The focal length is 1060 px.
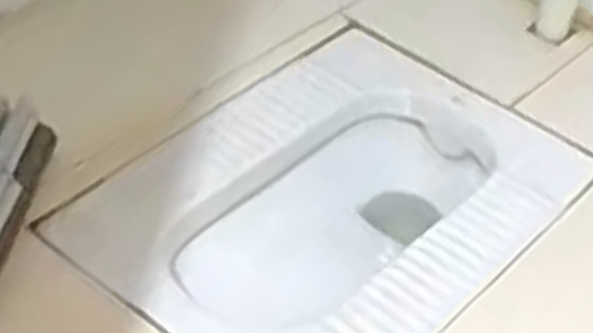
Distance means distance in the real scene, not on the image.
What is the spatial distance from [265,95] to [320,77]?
87 millimetres

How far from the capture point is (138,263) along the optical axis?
1.149 m

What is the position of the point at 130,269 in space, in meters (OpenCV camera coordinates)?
(-0.180, 0.112, 1.148)

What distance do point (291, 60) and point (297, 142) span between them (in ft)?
0.495

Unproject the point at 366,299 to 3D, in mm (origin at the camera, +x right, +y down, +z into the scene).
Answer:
(76, 144, 1139)

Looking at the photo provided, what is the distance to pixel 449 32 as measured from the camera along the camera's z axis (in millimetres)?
1491

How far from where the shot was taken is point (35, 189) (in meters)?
1.164

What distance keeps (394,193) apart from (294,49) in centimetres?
23.7

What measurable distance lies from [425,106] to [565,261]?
0.310 m

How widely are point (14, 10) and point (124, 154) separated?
1.060 feet

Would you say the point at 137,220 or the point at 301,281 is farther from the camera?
the point at 301,281

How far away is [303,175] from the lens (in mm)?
1373

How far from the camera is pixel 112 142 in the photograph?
1.263 m

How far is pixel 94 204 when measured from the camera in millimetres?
1193

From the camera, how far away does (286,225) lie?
4.546 ft

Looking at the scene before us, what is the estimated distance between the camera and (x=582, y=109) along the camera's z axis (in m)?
1.405

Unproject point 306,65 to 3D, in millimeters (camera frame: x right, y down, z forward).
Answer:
(14, -134, 1409)

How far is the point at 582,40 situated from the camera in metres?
1.500

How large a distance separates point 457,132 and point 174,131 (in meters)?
0.371
